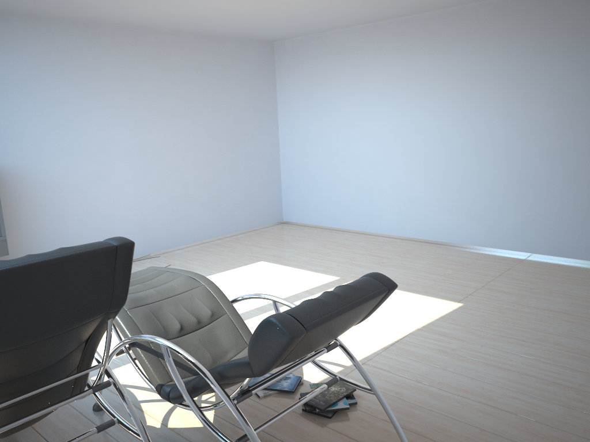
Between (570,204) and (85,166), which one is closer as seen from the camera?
(570,204)

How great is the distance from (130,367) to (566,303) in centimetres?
369

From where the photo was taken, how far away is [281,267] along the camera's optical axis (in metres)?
6.00

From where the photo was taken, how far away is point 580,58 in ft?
17.4

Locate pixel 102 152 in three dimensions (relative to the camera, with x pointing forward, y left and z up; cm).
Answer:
(617, 232, 82)

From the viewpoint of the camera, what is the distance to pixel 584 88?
17.5 ft

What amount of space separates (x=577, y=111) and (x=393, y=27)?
2.52m

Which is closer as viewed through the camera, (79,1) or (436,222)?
(79,1)

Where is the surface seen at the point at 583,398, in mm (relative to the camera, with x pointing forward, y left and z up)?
(3010, -1702, -1047)

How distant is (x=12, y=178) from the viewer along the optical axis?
545 cm

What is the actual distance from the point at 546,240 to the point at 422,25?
3017 mm

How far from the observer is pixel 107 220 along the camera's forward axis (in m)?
6.30

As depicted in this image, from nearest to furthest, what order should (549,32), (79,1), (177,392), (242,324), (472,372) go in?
(177,392) < (242,324) < (472,372) < (79,1) < (549,32)

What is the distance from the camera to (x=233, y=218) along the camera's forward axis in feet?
25.7

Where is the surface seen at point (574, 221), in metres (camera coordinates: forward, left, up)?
(5.61, -3.07, -0.01)

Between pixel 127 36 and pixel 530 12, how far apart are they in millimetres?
4673

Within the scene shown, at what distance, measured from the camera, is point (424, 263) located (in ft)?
19.3

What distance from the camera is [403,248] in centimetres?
661

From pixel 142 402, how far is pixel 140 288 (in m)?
0.71

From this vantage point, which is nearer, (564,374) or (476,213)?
(564,374)

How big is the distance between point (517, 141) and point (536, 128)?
25 cm

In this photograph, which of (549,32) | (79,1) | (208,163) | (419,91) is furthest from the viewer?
(208,163)

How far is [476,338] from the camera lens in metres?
3.88
